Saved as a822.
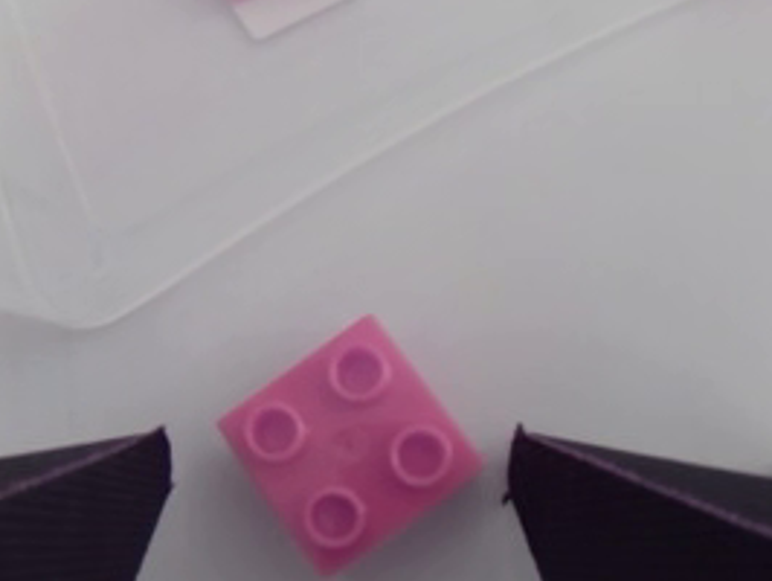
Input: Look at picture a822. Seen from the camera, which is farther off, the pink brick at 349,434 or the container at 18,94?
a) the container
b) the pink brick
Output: a
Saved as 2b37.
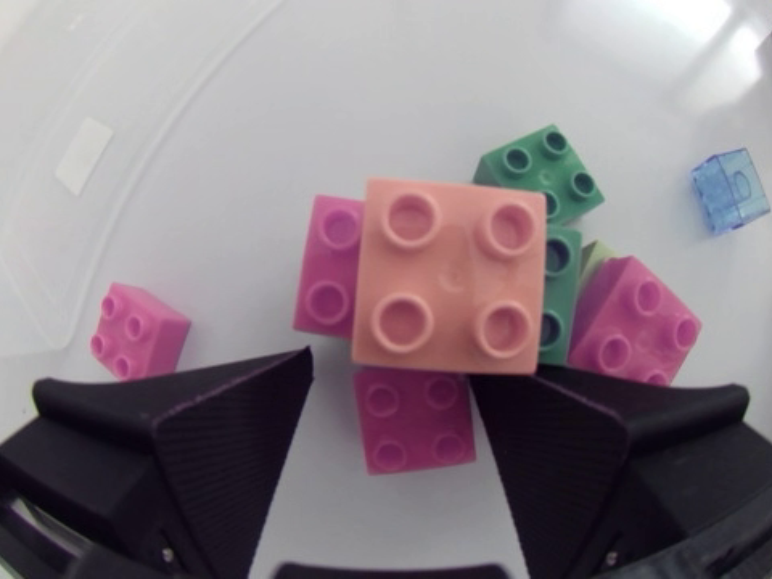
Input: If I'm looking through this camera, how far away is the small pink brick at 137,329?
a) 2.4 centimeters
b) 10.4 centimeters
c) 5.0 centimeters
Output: b
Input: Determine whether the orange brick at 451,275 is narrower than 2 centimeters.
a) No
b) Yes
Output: a
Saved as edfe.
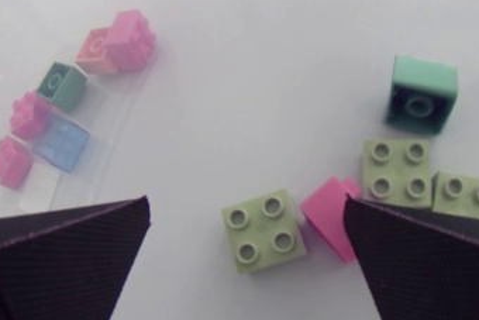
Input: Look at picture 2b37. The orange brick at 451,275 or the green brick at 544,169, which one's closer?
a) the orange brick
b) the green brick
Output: a
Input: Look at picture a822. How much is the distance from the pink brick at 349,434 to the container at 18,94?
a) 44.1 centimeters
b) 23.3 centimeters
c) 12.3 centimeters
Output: c
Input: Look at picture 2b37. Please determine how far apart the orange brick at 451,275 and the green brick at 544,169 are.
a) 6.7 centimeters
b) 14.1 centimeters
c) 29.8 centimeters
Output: a
